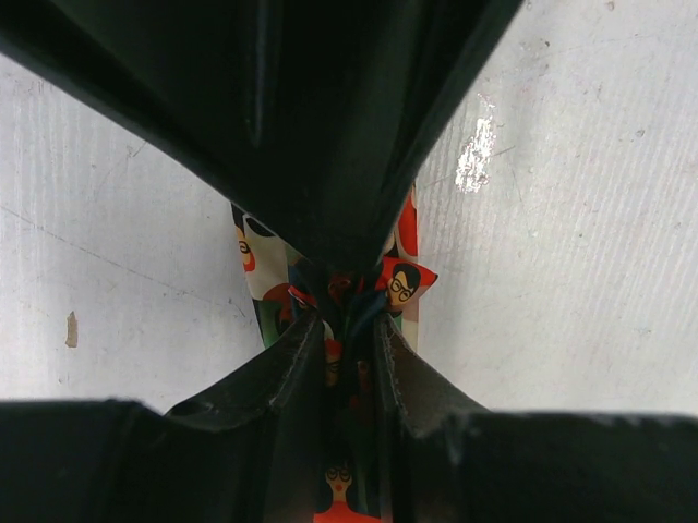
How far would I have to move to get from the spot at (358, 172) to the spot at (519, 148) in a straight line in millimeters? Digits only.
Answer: 92
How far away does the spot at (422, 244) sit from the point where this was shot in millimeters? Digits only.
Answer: 154
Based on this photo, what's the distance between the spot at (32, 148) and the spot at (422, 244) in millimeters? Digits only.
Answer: 119
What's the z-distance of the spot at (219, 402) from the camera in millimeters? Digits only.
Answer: 77
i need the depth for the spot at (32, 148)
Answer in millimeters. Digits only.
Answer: 138
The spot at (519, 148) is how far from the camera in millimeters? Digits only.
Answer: 147
